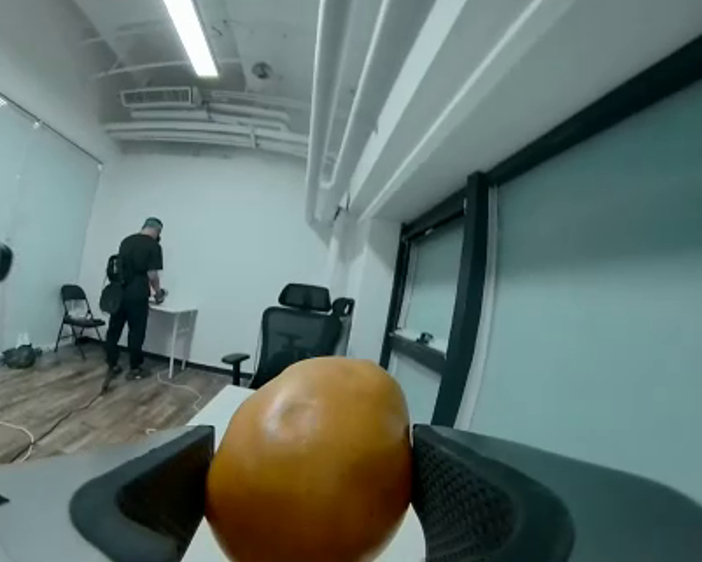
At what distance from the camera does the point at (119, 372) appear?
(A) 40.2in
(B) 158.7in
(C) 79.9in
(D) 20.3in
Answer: (C)
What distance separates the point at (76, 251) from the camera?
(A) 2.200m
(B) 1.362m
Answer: (A)
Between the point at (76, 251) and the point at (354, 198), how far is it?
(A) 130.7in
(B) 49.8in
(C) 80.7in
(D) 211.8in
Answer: (A)
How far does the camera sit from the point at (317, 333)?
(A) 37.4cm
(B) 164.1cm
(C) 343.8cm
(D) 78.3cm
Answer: (B)
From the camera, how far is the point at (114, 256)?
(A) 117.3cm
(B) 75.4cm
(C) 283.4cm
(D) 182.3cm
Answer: (D)
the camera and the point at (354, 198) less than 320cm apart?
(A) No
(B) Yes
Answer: (B)
